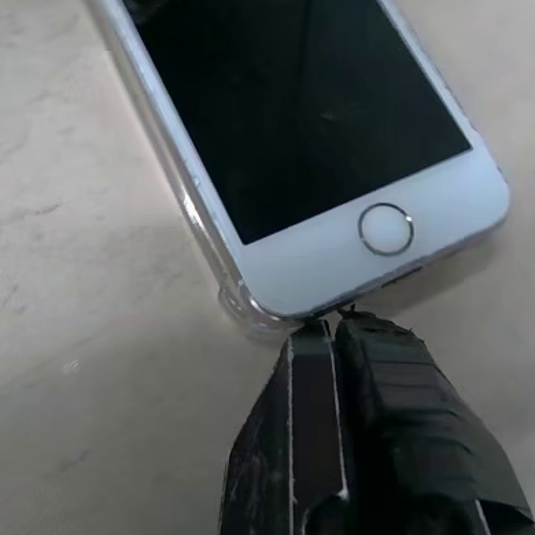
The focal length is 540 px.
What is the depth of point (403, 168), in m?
0.11
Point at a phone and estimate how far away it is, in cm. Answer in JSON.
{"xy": [238, 82], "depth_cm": 10.5}
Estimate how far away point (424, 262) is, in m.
0.10
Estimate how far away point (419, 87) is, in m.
0.11
